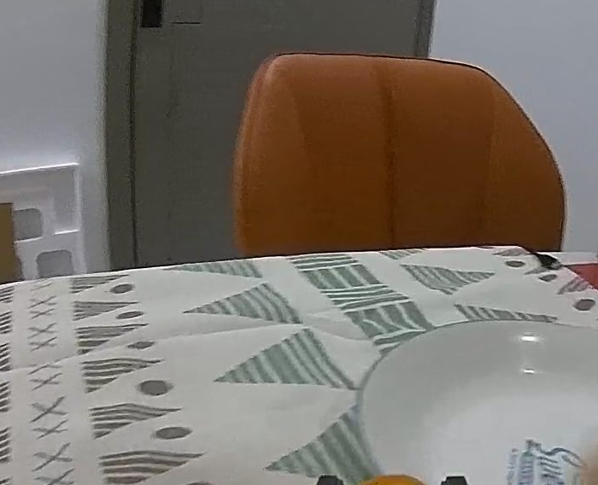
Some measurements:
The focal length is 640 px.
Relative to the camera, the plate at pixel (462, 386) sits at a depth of 0.33 metres.
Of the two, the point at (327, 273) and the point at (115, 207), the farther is the point at (115, 207).
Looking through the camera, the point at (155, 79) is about 1.59 metres away.
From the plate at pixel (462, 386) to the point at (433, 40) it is 1.59 metres.
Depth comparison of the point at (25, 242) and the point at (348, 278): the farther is the point at (25, 242).
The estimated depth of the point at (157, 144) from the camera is 1.64 metres.
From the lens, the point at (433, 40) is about 1.75 metres away.
